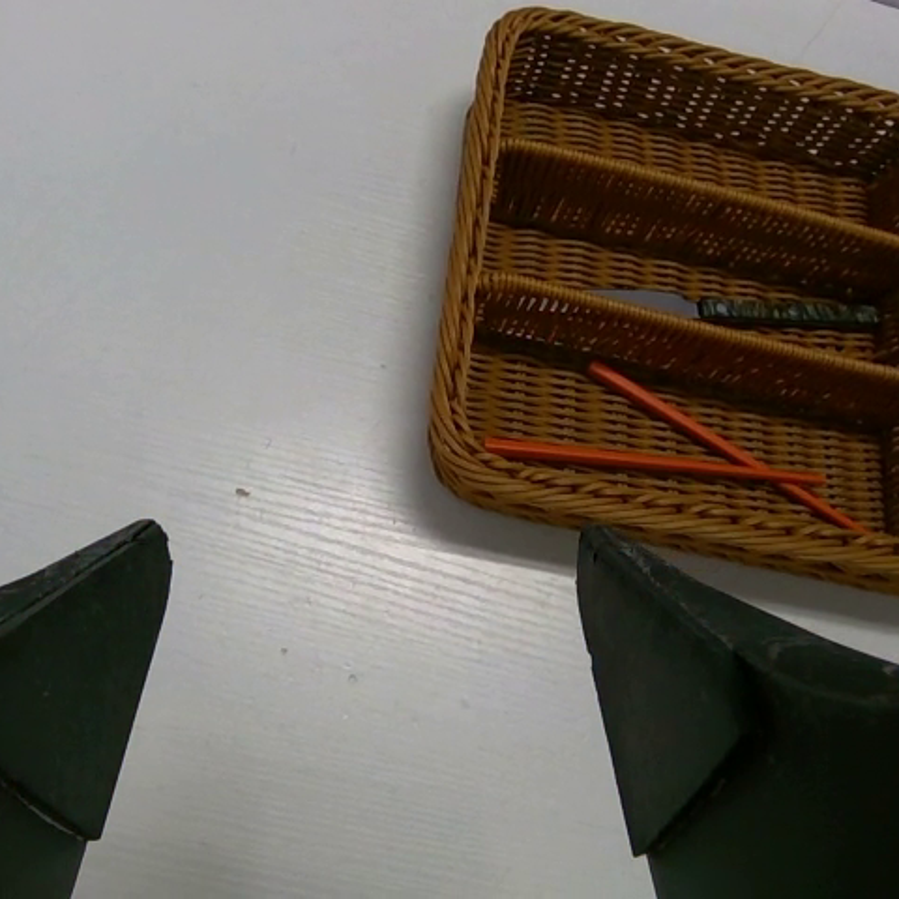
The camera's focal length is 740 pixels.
<question>Gripper needs to go left or right to reach the wicker cutlery tray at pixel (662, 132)?</question>
<answer>I'd say right.</answer>
<question>What's the distance between the gripper's fingertips and the knife at pixel (787, 313)? Report lengths in cm. No need to be exact.</question>
<answer>It measures 38 centimeters.</answer>
